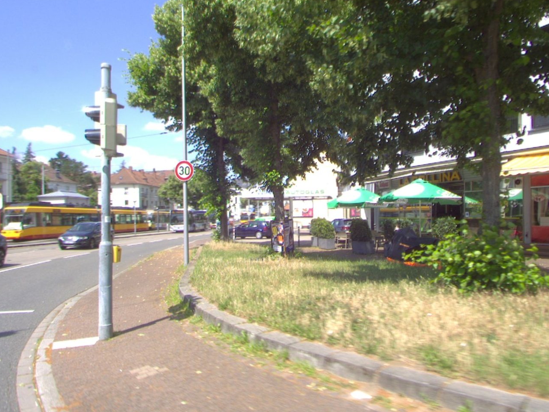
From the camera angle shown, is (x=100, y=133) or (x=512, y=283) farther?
(x=512, y=283)

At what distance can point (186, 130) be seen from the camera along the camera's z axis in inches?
831

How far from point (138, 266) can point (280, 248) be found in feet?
15.3

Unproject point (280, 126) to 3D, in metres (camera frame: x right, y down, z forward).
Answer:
(0.17, -2.27, 12.64)

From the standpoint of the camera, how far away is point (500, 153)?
6.49 metres

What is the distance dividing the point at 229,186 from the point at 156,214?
4783 cm

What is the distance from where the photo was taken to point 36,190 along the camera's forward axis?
246ft

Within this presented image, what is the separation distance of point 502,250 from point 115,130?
552 centimetres

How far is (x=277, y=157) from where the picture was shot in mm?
12339

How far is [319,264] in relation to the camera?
11.1 metres

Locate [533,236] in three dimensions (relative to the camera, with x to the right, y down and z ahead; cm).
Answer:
(992, 110, 1605)

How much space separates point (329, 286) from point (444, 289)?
74.7 inches

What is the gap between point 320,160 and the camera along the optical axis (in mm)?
13805

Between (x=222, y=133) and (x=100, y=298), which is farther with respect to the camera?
(x=222, y=133)

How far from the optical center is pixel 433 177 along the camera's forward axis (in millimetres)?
20465

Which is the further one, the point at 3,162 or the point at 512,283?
the point at 3,162

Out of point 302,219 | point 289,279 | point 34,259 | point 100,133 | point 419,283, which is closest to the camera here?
point 100,133

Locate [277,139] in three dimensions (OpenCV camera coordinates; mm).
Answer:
(91, -1861, 12413)

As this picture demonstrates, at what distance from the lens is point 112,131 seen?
503cm

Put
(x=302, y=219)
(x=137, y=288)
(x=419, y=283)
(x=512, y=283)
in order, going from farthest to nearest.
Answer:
(x=302, y=219) → (x=137, y=288) → (x=419, y=283) → (x=512, y=283)

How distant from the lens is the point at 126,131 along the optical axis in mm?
5361

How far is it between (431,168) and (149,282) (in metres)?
14.6

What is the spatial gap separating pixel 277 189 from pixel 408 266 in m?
4.29
